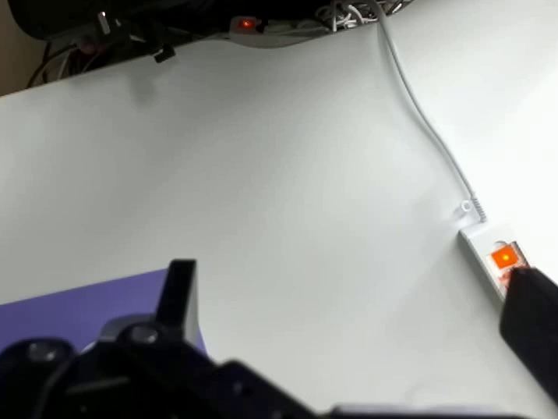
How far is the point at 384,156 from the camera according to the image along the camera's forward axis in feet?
2.047

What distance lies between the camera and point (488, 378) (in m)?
0.668

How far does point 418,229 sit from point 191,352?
55.4 centimetres

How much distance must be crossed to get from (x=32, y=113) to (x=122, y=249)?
0.628 feet

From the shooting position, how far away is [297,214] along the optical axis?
64.9cm

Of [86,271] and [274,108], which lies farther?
[86,271]

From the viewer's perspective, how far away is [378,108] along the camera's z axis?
2.014ft

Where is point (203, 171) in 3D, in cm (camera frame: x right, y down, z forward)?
(-8.6, -4.4, 65.0)

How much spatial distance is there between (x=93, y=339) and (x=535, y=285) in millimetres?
659

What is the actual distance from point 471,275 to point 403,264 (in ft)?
0.244

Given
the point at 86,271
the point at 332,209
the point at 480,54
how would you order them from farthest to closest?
the point at 86,271
the point at 332,209
the point at 480,54

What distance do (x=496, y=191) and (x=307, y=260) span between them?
215mm

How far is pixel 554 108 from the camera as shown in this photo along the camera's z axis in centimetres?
59.7

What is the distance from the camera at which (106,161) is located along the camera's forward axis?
2.166 ft

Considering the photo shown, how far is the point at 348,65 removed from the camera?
608mm

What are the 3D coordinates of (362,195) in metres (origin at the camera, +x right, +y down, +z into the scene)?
(0.091, -0.015, 0.635)

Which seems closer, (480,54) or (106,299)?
(480,54)

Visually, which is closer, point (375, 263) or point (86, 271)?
point (375, 263)

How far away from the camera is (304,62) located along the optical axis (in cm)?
61.2

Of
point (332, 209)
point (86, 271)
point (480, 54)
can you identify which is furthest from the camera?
point (86, 271)

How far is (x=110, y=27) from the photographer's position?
1.600 ft

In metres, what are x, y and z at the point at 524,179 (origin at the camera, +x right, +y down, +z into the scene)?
(0.255, -0.031, 0.613)

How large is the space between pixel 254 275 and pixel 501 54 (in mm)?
352
